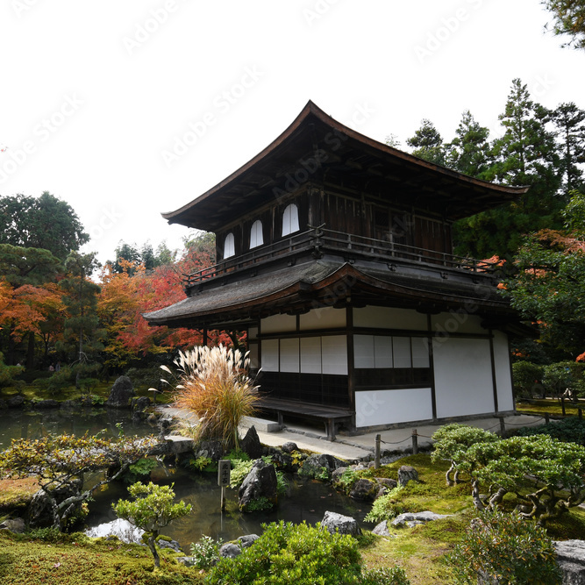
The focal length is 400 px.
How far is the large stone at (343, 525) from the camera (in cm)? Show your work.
Edge pixels: (320, 521), (360, 533)
Physical span ≈ 39.2 cm
Span in pixels = √((360 - 320)² + (533 - 521)²) = 42 px
Distance = focal length · physical span / span in pixels = 400 · 39.2 / 42 = 373.3 cm
